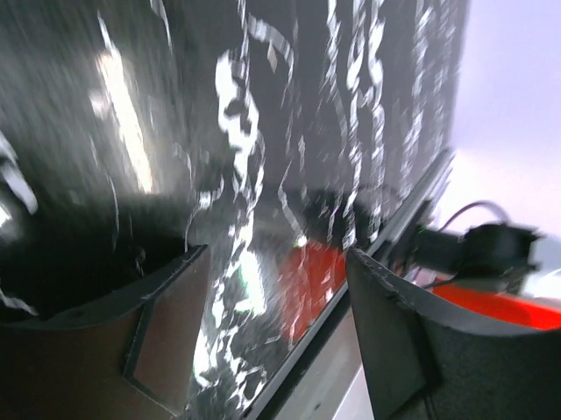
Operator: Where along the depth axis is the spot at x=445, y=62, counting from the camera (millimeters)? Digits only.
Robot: 471
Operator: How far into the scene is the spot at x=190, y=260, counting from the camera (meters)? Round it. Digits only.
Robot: 0.12
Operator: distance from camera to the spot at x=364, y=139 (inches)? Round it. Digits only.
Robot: 11
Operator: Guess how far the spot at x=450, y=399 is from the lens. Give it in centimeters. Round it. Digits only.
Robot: 6
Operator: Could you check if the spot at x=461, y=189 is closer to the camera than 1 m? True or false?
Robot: True
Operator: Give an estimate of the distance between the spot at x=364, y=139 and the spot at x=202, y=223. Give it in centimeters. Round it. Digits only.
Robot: 18
